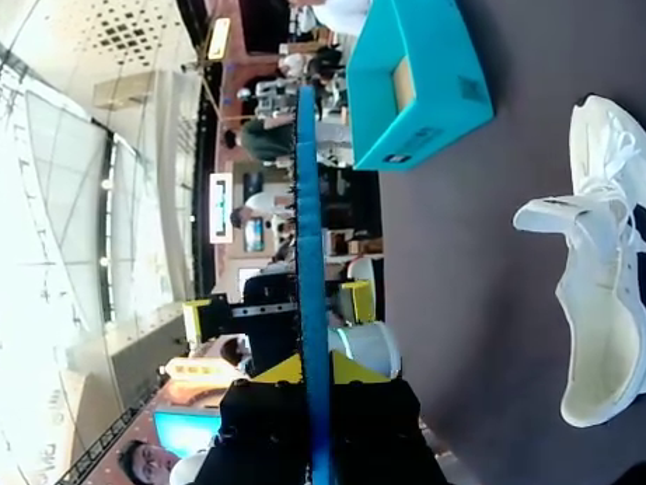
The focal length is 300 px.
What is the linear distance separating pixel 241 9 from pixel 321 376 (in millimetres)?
6927

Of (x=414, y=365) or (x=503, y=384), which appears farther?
(x=414, y=365)

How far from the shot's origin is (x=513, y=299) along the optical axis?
360 mm

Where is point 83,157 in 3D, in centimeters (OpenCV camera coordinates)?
(-485.9, -173.3, 434.7)

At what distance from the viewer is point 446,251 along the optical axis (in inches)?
21.96

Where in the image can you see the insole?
[308, 222]

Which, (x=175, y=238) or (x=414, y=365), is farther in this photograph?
(x=175, y=238)

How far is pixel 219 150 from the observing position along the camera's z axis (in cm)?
696.0

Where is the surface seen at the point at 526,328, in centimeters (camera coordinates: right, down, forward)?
(28.3, 11.9, 32.8)

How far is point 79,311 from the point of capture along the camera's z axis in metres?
3.966

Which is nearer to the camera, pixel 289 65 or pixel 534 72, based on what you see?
pixel 534 72

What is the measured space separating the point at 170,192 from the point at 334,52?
4621mm

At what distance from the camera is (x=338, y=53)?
13.977 ft

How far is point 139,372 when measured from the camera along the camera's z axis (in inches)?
189.88

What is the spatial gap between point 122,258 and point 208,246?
226.3cm

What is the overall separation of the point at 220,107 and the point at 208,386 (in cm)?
621.1

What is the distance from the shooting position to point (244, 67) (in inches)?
245.70

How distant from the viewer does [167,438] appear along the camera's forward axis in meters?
1.097
